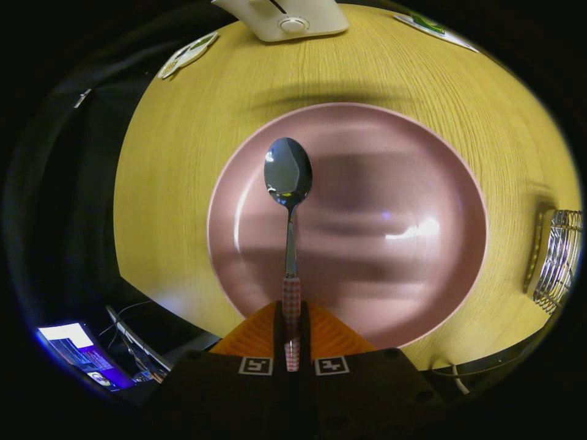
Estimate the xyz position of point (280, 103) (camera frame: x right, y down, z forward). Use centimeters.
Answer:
(-1.2, -13.2, 16.6)

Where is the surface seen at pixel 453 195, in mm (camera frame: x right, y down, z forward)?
(115, -22, 110)

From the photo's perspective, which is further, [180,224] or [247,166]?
[180,224]

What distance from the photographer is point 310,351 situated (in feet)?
0.246

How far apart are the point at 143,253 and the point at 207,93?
282 mm

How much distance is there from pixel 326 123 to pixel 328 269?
131 mm

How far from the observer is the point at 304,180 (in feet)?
0.494

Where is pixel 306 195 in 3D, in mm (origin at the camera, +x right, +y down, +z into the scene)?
(10, -22, 154)

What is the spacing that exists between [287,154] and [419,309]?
0.175m

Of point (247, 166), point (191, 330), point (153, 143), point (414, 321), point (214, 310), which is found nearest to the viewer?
point (414, 321)

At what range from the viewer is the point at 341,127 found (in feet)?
0.456

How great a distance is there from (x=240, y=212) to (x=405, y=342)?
0.600 feet

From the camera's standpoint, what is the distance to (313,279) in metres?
0.153

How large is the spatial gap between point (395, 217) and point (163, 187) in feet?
0.858

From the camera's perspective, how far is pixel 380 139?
0.432ft

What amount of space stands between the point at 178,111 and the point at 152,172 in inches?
4.44

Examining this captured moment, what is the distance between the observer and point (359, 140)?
138 mm

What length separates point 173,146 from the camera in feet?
0.707

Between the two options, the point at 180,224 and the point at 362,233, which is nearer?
the point at 362,233

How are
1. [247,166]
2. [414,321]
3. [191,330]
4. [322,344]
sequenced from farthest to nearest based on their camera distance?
1. [191,330]
2. [247,166]
3. [414,321]
4. [322,344]

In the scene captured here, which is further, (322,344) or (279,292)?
(279,292)

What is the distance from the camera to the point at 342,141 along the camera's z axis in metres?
0.143

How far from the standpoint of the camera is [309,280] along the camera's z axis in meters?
0.154
